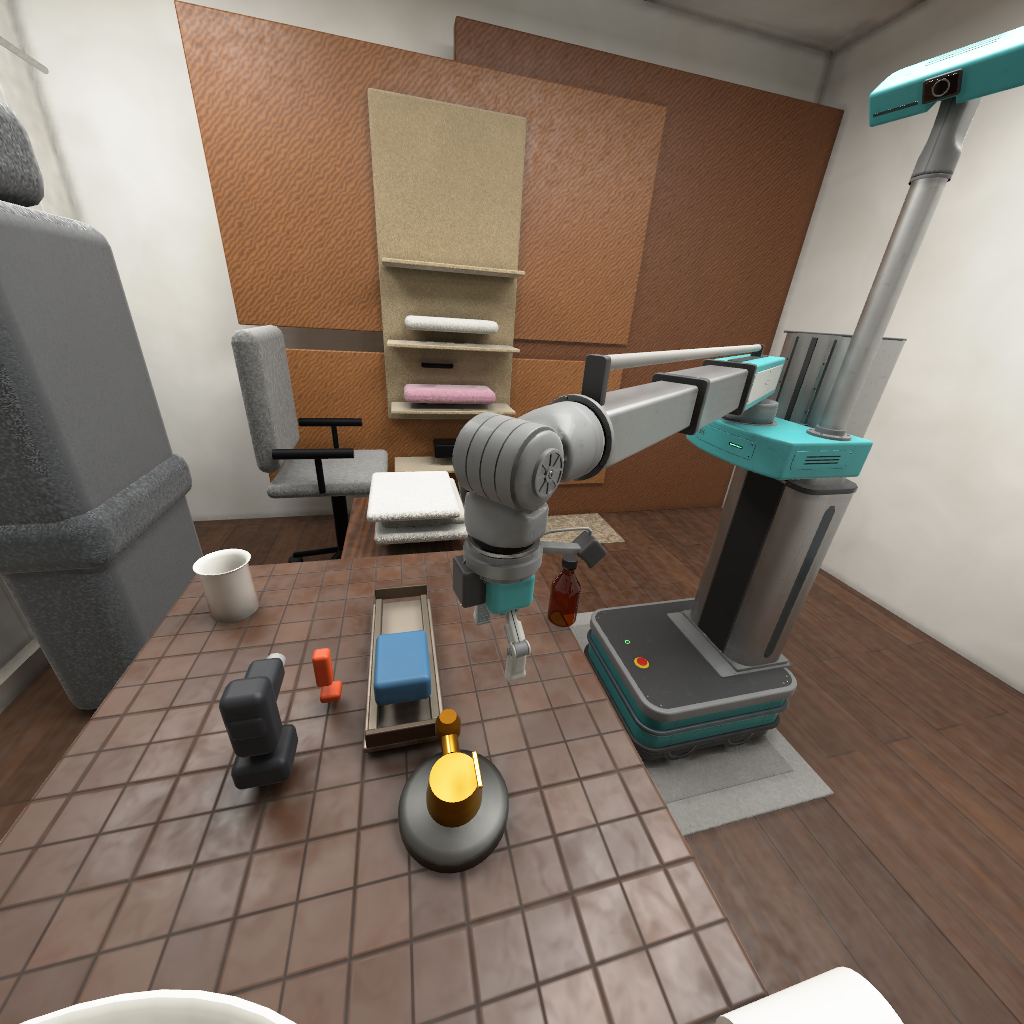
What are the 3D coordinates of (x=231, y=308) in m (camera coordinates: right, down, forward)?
(-1.457, -1.057, 2.167)

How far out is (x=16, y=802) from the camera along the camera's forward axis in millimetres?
1137

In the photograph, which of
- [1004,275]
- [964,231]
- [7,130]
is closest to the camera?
[7,130]

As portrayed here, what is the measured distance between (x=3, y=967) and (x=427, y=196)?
245.3cm

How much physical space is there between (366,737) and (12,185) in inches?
63.62

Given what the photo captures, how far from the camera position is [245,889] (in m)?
0.387

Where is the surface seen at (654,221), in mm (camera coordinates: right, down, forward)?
(782, -1594, 2289)

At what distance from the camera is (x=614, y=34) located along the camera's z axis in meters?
2.068

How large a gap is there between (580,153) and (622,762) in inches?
101.89

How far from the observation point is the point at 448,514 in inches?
46.92

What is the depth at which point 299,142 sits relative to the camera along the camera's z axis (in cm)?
179.0

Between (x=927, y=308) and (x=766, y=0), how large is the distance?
165.5 centimetres

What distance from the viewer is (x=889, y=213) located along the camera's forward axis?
2101 mm

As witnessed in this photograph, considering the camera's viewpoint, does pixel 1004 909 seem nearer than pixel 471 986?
No

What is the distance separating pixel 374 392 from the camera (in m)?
2.296

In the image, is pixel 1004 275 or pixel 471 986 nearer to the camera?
pixel 471 986

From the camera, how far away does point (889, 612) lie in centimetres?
218.0

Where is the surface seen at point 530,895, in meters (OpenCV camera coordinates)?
(0.018, 0.365, 0.397)

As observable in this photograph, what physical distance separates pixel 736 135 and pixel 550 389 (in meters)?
1.603

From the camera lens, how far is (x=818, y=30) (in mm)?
2159

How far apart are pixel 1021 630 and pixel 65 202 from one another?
14.591ft

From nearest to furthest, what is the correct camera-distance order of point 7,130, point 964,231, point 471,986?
point 471,986
point 7,130
point 964,231
